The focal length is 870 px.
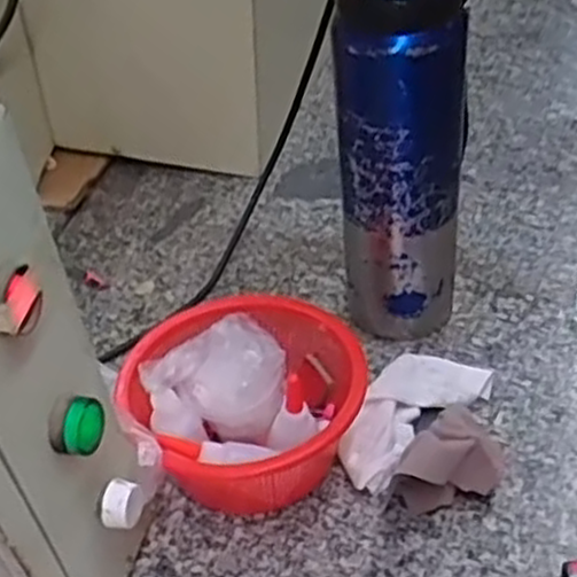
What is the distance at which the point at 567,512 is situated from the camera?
0.512 meters

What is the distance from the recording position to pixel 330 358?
1.846ft

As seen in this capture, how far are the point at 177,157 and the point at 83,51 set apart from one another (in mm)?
120

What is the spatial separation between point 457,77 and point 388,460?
0.231 metres

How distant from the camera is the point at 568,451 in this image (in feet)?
1.796

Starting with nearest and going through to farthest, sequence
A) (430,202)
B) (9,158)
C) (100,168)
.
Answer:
1. (9,158)
2. (430,202)
3. (100,168)

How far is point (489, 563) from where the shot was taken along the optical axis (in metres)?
0.490

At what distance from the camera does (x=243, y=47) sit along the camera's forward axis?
755 millimetres

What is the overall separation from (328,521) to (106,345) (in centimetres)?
24.3

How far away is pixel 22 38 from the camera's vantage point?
80.1cm

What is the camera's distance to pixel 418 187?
1.839 feet

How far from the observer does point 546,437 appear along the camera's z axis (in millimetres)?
559

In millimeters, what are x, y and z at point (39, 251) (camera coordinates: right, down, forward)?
(-106, -15, 382)

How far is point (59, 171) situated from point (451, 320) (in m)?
0.418

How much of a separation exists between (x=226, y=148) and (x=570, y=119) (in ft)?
1.061

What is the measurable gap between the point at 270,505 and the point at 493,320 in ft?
0.751

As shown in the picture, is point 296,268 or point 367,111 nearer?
point 367,111

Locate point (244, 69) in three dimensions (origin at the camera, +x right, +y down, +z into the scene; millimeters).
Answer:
(-36, -181, 767)

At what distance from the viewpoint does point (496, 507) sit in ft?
1.705

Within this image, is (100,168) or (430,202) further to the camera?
(100,168)

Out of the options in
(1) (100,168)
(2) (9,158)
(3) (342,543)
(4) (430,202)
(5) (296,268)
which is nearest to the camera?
(2) (9,158)

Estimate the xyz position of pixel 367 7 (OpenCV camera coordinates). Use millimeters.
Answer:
(44, -150, 500)

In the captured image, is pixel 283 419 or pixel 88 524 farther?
pixel 283 419
